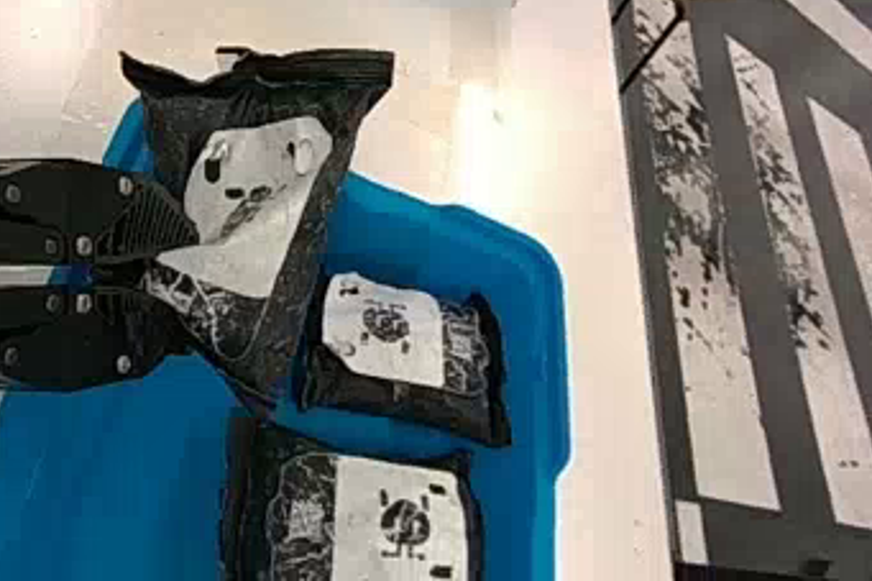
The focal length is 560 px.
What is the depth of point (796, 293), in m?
2.231
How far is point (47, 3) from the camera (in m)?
0.298
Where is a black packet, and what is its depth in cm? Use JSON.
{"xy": [333, 515], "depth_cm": 24.7}
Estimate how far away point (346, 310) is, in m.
0.276
